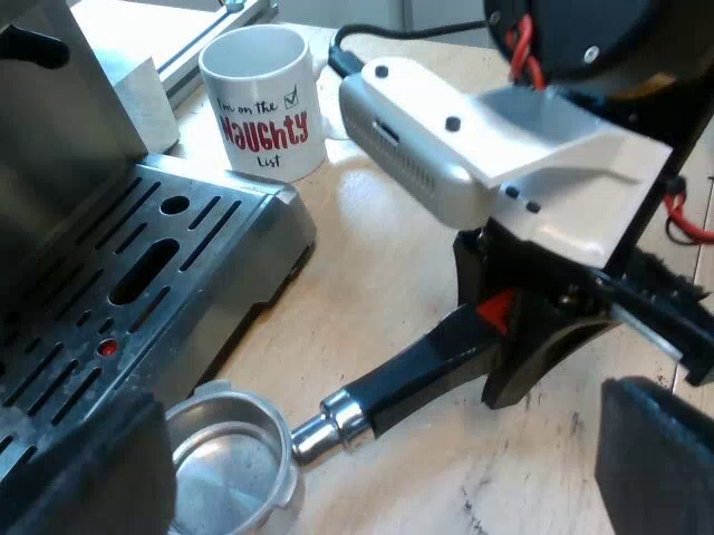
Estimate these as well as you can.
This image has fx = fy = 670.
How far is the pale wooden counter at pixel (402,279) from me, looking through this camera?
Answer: 45.6 cm
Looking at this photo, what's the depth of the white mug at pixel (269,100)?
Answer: 48.3 cm
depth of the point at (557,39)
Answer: 20.2 cm
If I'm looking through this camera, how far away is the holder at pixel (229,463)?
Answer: 27.3 cm
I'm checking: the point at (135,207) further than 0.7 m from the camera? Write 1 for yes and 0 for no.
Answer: 0
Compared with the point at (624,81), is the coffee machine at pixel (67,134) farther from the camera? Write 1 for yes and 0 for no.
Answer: 1
